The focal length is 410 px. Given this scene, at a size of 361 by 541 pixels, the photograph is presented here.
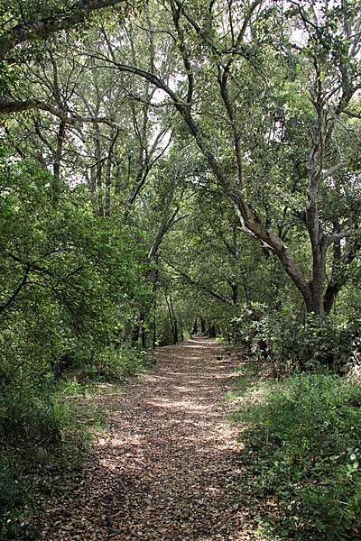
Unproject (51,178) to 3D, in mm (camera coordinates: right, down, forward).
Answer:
(-1509, -1075, 4812)

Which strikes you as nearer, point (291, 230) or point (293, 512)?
point (293, 512)

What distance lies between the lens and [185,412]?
925cm

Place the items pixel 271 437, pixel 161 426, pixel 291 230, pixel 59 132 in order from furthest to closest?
pixel 291 230
pixel 59 132
pixel 161 426
pixel 271 437

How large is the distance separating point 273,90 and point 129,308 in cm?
620

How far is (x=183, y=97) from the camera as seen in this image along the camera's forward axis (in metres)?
11.5

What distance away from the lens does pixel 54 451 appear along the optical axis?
5.62 m

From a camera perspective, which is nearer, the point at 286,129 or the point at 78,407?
the point at 78,407

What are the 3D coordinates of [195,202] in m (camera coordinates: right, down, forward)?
(0.61, -2.78, 16.72)

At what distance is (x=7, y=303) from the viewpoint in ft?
16.2

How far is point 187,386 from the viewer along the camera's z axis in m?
13.0

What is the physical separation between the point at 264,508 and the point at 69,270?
336 cm

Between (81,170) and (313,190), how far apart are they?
262 inches

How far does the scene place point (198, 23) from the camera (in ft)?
26.0

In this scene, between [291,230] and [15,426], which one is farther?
[291,230]

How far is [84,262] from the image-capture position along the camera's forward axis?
187 inches

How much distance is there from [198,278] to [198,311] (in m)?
12.6

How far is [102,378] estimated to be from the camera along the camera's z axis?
12398 millimetres

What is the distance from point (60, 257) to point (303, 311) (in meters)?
11.8

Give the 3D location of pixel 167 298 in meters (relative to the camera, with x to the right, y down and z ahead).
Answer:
(-0.92, 1.94, 28.92)

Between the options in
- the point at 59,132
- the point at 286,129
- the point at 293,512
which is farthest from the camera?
the point at 286,129

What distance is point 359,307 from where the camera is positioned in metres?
12.2

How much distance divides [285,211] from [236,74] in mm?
5974
